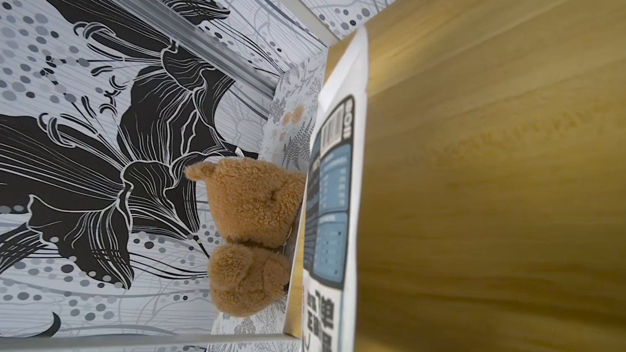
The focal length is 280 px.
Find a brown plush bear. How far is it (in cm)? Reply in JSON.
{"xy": [256, 191], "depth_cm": 42.1}
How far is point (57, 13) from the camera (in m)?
0.480
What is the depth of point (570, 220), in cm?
8.9
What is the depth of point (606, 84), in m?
0.091
